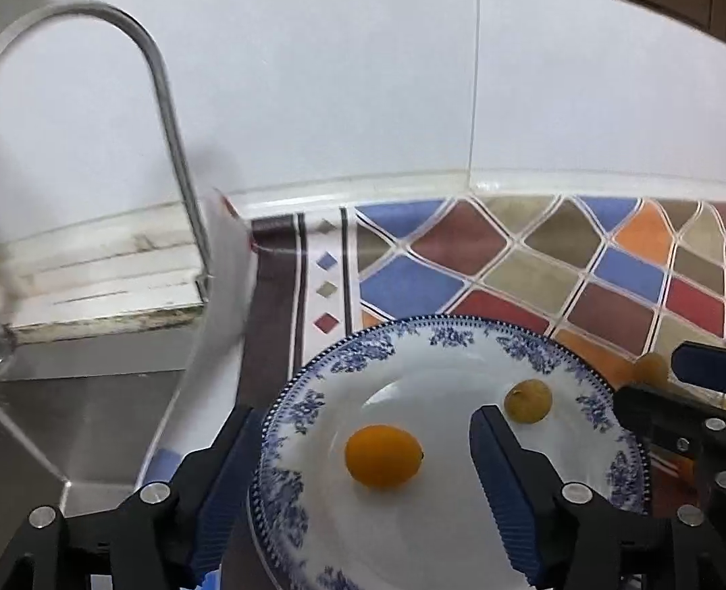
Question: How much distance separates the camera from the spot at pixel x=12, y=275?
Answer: 33.6cm

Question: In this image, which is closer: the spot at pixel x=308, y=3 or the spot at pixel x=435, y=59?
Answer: the spot at pixel x=308, y=3

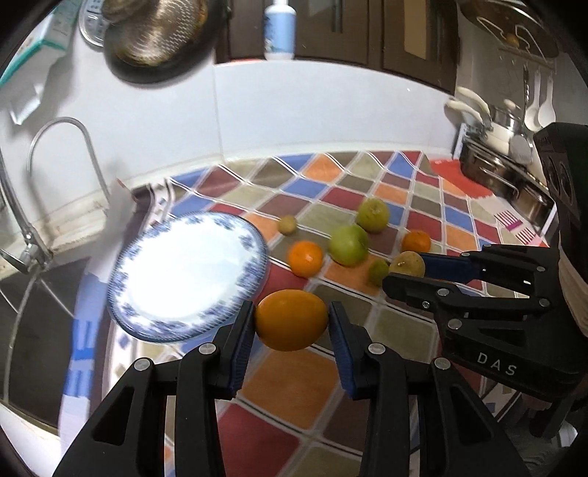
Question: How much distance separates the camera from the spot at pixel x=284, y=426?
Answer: 13.8cm

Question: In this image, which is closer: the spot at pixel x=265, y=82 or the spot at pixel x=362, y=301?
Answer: the spot at pixel x=362, y=301

